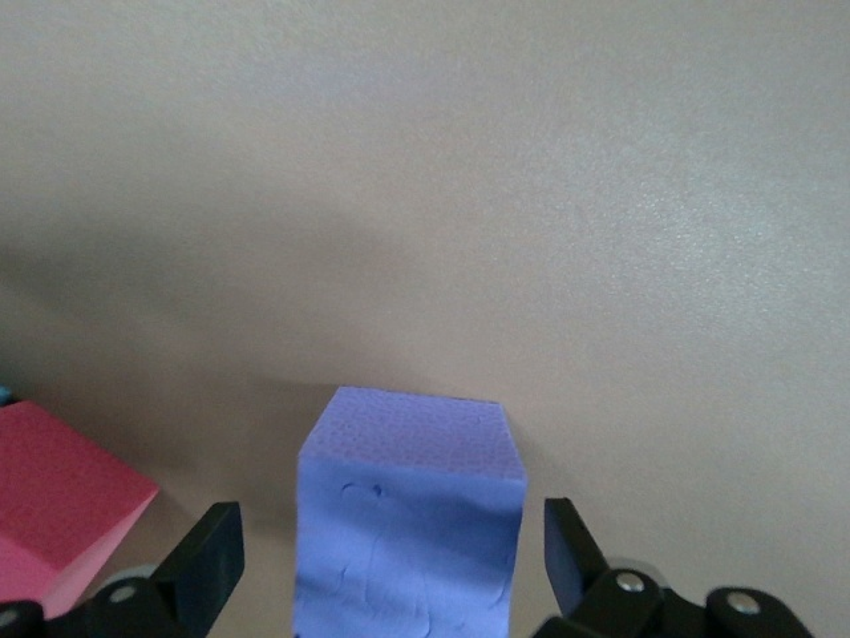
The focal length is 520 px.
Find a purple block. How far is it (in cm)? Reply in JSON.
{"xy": [412, 479], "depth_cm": 12.4}
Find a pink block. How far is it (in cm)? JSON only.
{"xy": [72, 499], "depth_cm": 16.1}
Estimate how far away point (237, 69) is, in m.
0.167
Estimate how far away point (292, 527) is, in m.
0.195
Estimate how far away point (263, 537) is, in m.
0.196
